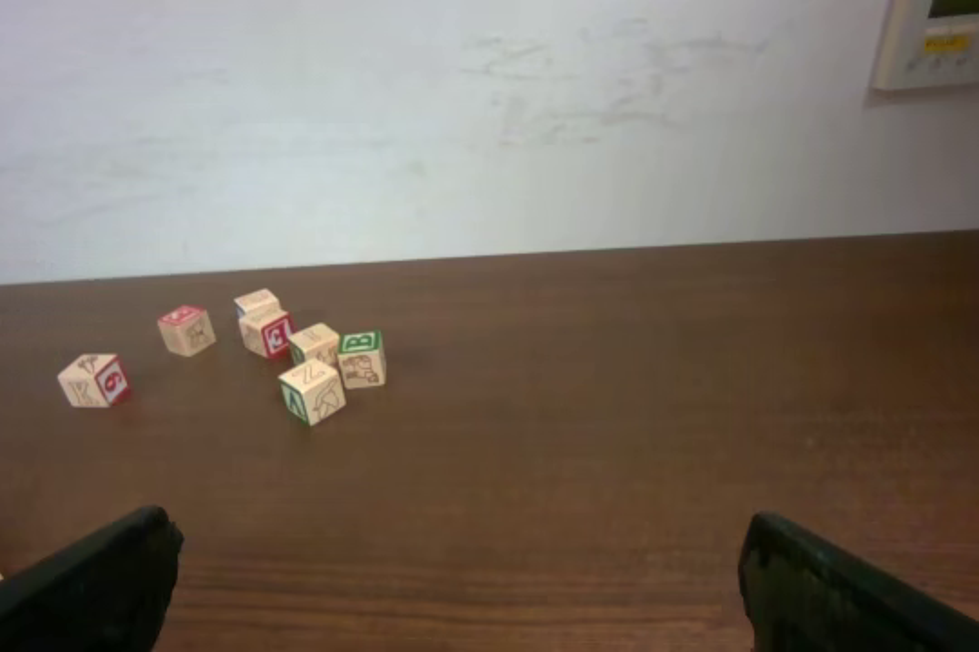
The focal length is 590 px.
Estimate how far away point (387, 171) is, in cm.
58.9
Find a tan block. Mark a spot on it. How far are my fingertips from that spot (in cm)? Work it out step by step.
Where the fingertips would meet: at (454, 540), depth ≈ 9.5 cm
Tan block: at (312, 388), depth ≈ 39.0 cm
Ahead = object depth − fingertip depth = 39.0 − 9.5 = 29.5 cm
Right of the fingertips ≈ -9.4 cm
Down from the fingertips ≈ 0.8 cm
Straight-line distance = √(ahead² + right² + down²) = √(29.5² + (-9.4)² + 0.8²) = 31.0 cm
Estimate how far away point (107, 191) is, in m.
0.62
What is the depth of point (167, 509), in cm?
34.2
